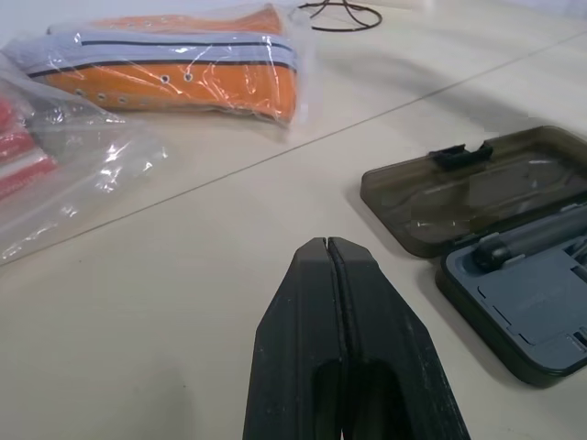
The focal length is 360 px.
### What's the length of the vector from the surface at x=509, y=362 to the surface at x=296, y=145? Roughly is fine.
0.22 m.

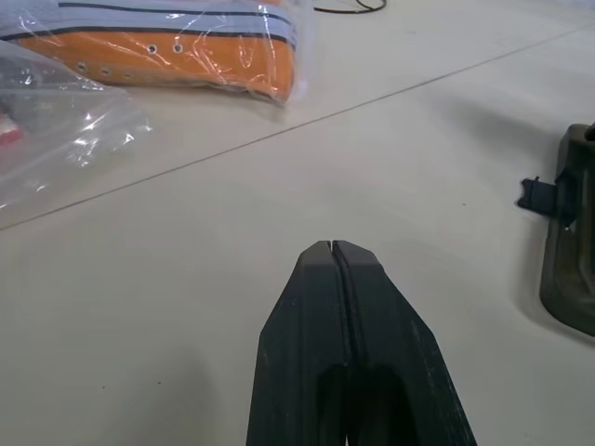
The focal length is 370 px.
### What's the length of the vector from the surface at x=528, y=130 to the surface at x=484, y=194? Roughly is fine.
0.11 m.

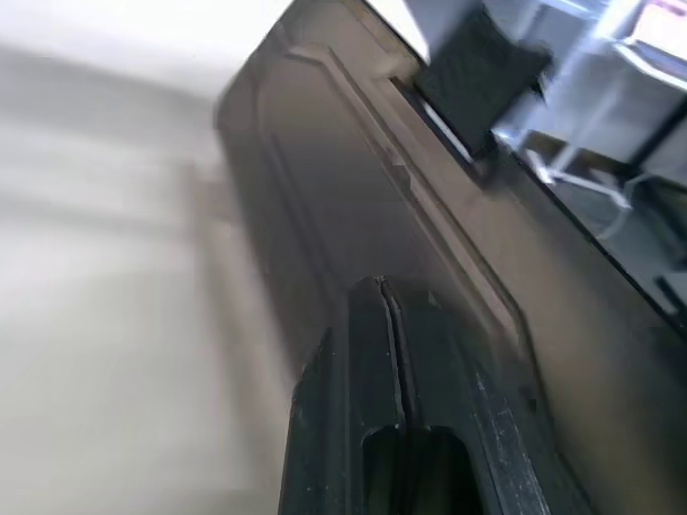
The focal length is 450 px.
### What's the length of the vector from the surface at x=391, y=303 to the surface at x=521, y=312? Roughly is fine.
0.04 m.

